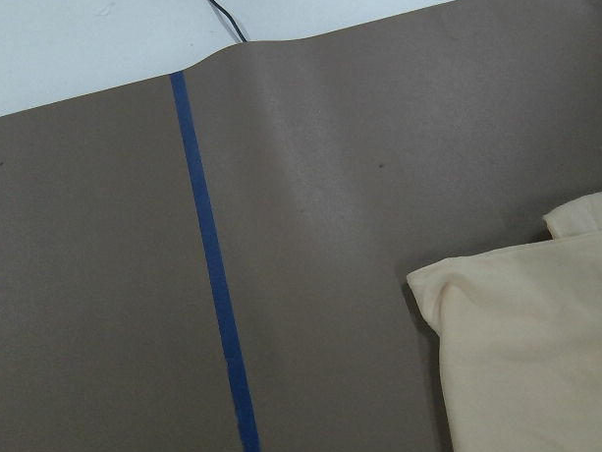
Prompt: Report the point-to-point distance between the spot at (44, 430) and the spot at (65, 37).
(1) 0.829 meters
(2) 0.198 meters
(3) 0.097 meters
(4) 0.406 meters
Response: 4

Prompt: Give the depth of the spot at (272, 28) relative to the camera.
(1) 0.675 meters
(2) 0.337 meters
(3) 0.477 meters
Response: 3

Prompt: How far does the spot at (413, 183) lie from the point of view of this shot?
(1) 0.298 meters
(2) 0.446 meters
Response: 1

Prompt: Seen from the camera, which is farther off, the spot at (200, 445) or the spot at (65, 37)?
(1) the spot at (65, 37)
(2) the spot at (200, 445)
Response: 1

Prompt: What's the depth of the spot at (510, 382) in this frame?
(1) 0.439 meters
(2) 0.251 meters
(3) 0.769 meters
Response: 2

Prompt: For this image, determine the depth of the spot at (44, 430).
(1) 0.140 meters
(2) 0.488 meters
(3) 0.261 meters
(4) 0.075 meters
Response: 3

